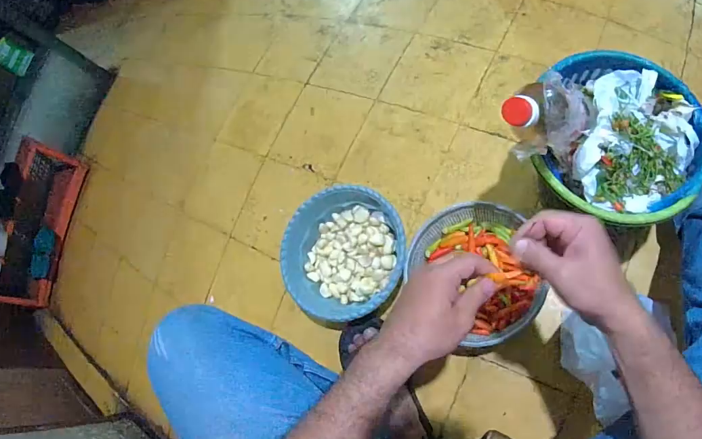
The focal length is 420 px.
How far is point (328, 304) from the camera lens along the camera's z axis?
2.404 feet

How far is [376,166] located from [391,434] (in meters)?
0.530

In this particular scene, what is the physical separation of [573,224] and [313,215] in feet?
1.743

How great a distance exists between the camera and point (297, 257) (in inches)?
30.74

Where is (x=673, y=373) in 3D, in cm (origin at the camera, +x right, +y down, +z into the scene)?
(27.0, 12.7, 25.7)

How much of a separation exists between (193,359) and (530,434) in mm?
578

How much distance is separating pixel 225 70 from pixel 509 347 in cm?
104.5

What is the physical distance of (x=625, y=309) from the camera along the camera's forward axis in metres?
0.287

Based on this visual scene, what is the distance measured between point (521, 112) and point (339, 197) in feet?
1.430

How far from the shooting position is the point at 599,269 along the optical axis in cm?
29.9

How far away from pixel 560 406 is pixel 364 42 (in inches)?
36.43

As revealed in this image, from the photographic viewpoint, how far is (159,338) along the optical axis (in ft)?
1.293

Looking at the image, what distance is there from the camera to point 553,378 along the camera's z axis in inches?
24.75

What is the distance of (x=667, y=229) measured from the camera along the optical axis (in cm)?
60.7

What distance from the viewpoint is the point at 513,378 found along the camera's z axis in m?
0.657

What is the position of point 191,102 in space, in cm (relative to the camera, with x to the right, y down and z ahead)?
(-49.6, -35.8, 116.7)

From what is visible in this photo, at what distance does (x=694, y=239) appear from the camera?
453mm

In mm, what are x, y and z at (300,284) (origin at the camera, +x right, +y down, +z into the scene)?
(-96, 117, 769)
